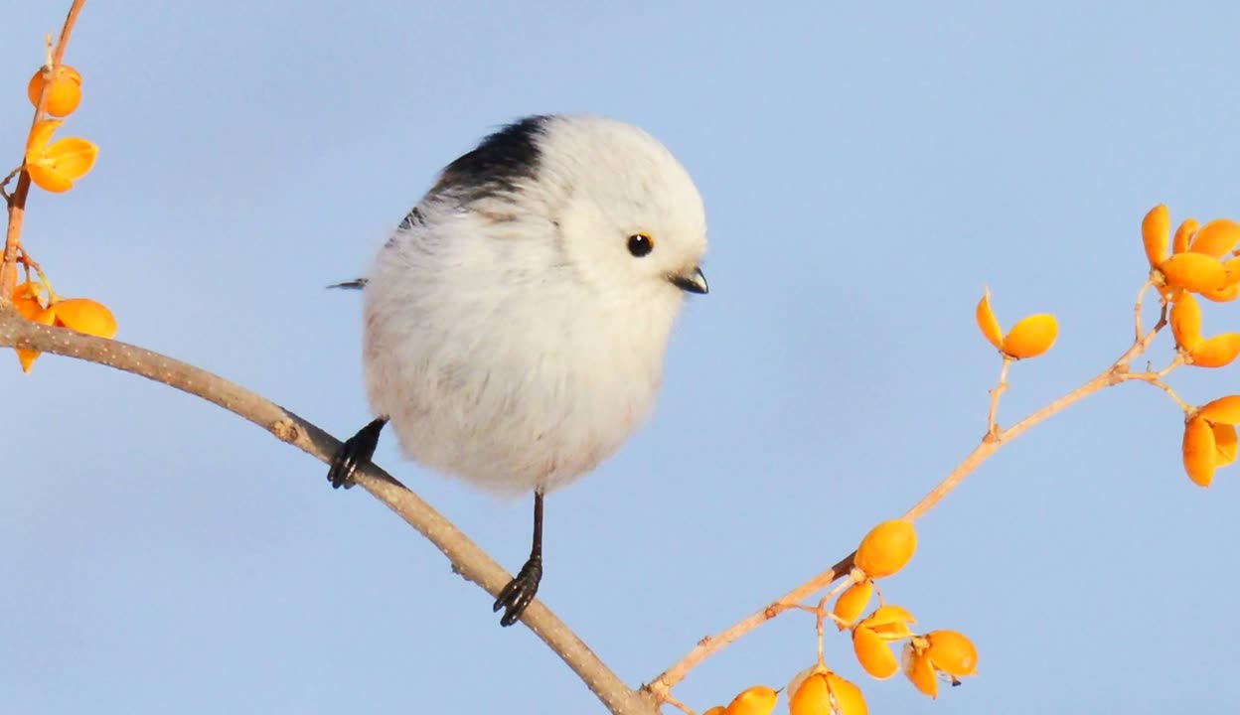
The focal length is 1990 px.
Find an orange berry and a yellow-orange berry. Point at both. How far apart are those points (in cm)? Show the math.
Orange berry: pixel (58, 158), depth ≈ 31.8 cm
Yellow-orange berry: pixel (1199, 451), depth ≈ 31.8 cm
Difference in the image plane ≈ 18.8 cm
Depth difference = 31.8 − 31.8 = 0.0 cm
Straight-line distance = √(difference in the image plane² + depth difference²) = √(18.8² + 0.0²) = 18.8 cm
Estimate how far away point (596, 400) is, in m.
0.38
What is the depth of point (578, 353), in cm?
37.1
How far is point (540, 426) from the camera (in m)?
0.38
